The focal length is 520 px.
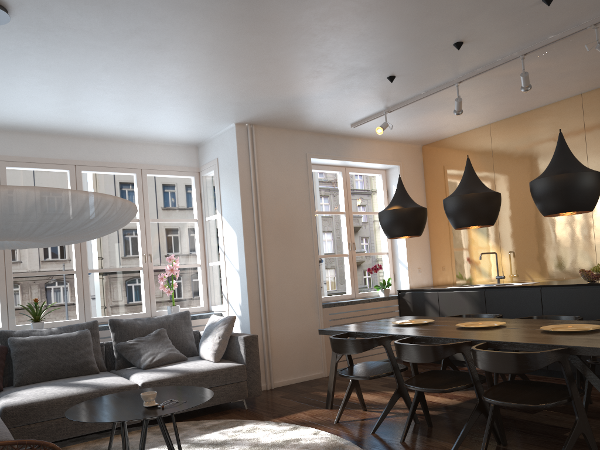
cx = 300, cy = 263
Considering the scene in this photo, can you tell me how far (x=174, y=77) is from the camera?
13.4 ft

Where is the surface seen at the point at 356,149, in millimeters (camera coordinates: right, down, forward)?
(692, -1398, 6342)

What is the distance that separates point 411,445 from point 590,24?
3.16 meters

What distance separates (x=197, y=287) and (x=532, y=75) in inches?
2022

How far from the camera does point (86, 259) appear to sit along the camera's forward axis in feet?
17.6

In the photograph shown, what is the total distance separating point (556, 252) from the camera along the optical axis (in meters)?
5.57

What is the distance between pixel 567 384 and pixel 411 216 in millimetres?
1877

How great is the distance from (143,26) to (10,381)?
3003 millimetres

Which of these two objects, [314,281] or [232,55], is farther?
[314,281]

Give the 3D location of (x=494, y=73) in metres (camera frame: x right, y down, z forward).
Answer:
(1.70, -1.66, 4.53)

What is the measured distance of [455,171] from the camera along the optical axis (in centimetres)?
659

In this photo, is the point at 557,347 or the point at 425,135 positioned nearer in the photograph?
the point at 557,347

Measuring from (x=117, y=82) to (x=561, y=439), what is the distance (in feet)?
13.4

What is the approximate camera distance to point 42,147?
5.20 metres

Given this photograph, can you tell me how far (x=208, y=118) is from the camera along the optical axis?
17.0ft

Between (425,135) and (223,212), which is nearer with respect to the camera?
(223,212)

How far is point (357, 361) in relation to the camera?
6125mm

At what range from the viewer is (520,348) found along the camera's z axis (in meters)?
2.94

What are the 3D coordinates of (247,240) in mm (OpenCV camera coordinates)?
(-545, -244, 5389)

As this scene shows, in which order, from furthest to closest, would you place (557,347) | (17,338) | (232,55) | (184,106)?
(184,106) > (17,338) > (232,55) > (557,347)

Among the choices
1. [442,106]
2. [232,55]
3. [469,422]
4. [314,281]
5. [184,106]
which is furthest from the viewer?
[314,281]

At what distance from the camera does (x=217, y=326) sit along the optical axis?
483 cm

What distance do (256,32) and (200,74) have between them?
0.79 m
